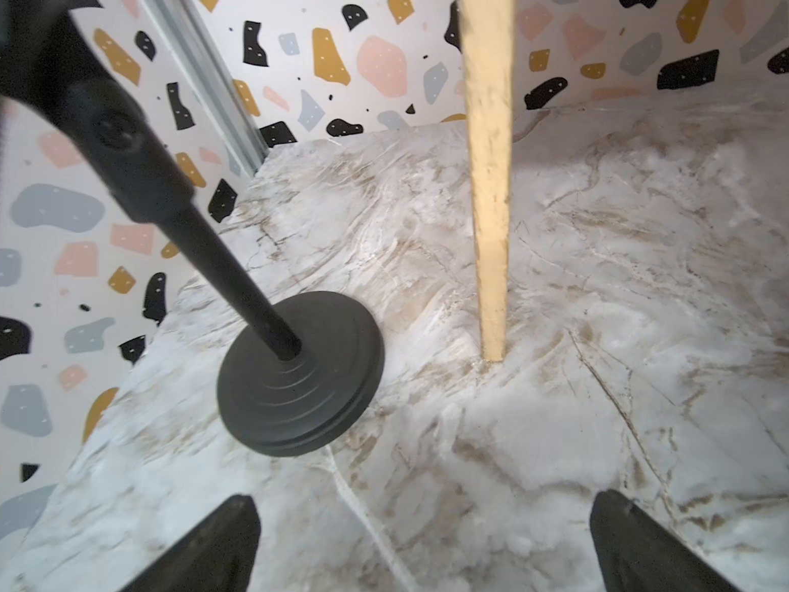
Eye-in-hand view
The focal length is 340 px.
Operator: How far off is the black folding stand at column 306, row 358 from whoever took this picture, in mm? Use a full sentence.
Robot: The black folding stand at column 306, row 358 sits 217 millimeters from the camera.
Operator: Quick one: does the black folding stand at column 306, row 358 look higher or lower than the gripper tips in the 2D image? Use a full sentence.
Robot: The black folding stand at column 306, row 358 is higher in the 2D image.
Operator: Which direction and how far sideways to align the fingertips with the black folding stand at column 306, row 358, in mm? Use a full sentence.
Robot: Lining my fingers up with the black folding stand at column 306, row 358 takes a sideways move of 77 millimeters to the left.
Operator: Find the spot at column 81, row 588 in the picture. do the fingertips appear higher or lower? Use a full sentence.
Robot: In the picture, the fingertips appear higher than the spot at column 81, row 588.
